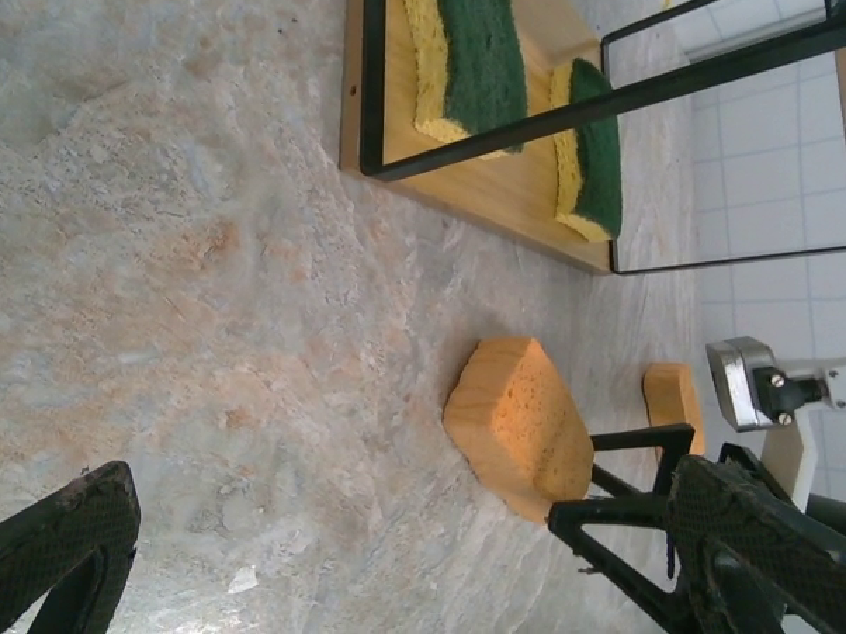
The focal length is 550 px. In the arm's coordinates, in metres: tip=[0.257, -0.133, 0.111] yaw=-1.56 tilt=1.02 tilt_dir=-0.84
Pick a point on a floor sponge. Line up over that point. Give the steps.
Floor sponge: at (472, 92)
Where the gripper would land: (128, 439)
Error right in the picture ≈ 0.133 m
Error up in the picture ≈ 0.147 m
Picture right, in the arm's axes = (cos(yaw), sin(yaw)) = (cos(-1.56), sin(-1.56)) = (0.011, -1.000)
Picture up, in the arm's axes = (-sin(yaw), cos(yaw)) = (1.000, 0.011)
Move = error right × picture right + error up × picture up = 0.133 × (0.011, -1.000) + 0.147 × (1.000, 0.011) = (0.148, -0.131) m
Target = tip + move = (0.257, -0.133) + (0.148, -0.131) = (0.405, -0.264) m
Length of the move = √(0.148² + (-0.131)²) = 0.198 m
Lined up before the move (within 0.02 m)? 0.198 ≥ 0.02, so no
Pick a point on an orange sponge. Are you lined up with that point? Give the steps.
Orange sponge: at (513, 422)
Where the gripper would land: (128, 439)
Error right in the picture ≈ 0.173 m
Error up in the picture ≈ -0.007 m (as if seen from straight overhead; perspective puts the point's pixel above the landing spot)
Picture right, in the arm's axes = (cos(yaw), sin(yaw)) = (cos(-1.56), sin(-1.56)) = (0.011, -1.000)
Picture up, in the arm's axes = (-sin(yaw), cos(yaw)) = (1.000, 0.011)
Move = error right × picture right + error up × picture up = 0.173 × (0.011, -1.000) + (-0.007) × (1.000, 0.011) = (-0.005, -0.173) m
Target = tip + move = (0.257, -0.133) + (-0.005, -0.173) = (0.252, -0.306) m
Length of the move = √((-0.005)² + (-0.173)²) = 0.173 m
Lined up (within 0.02 m)? 0.173 ≥ 0.02, so no
